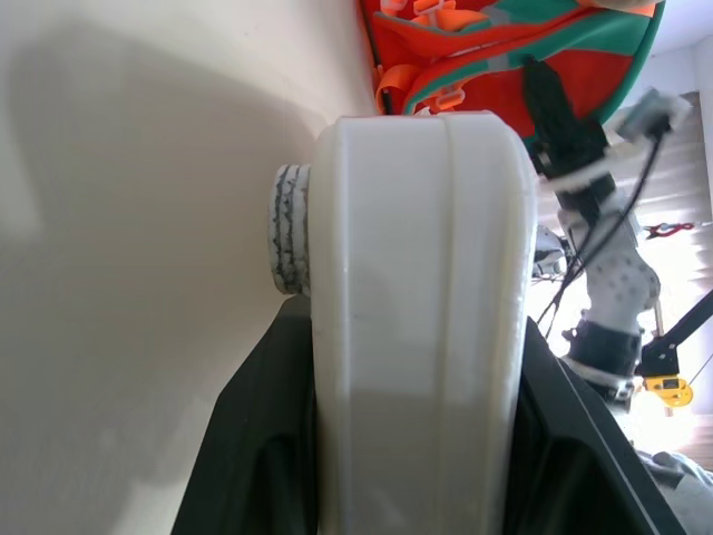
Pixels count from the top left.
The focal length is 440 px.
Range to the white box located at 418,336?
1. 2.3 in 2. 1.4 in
1.
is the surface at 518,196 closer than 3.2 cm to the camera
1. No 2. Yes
1.
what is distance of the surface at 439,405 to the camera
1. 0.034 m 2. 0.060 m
2.
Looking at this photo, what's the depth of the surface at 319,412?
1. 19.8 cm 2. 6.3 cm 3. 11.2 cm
2.
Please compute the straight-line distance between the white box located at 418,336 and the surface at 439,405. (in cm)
1.0 cm
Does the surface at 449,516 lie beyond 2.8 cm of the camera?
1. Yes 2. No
1.
